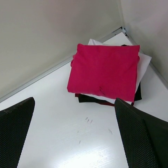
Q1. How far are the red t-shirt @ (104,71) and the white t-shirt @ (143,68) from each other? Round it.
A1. Somewhere around 12 cm.

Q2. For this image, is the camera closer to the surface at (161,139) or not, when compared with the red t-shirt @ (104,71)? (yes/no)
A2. yes

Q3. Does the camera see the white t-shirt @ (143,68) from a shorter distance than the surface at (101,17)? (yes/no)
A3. yes

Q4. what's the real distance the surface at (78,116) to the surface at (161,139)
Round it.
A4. That's roughly 49 cm.

